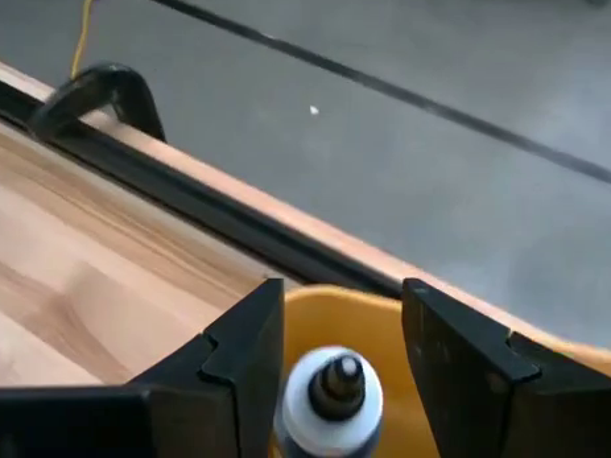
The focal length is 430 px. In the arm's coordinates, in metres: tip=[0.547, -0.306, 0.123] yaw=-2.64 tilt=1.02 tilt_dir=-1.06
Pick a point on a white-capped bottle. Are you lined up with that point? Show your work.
White-capped bottle: at (330, 395)
Going straight down, the gripper lands at: (331, 414)
Error right in the picture ≈ -0.004 m
Error up in the picture ≈ -0.023 m (measured parallel to the ground, though from here the point appears above the landing spot)
Picture right, in the arm's axes = (cos(yaw), sin(yaw)) = (cos(-2.64), sin(-2.64)) = (-0.877, -0.481)
Picture up, in the arm's axes = (-sin(yaw), cos(yaw)) = (0.481, -0.877)
Move = error right × picture right + error up × picture up = -0.004 × (-0.877, -0.481) + (-0.023) × (0.481, -0.877) = (-0.008, 0.022) m
Goal = tip + move = (0.547, -0.306) + (-0.008, 0.022) = (0.539, -0.284) m
Distance to move = √((-0.008)² + 0.022²) = 0.023 m
Lined up (within 0.02 m)? 0.023 ≥ 0.02, so no
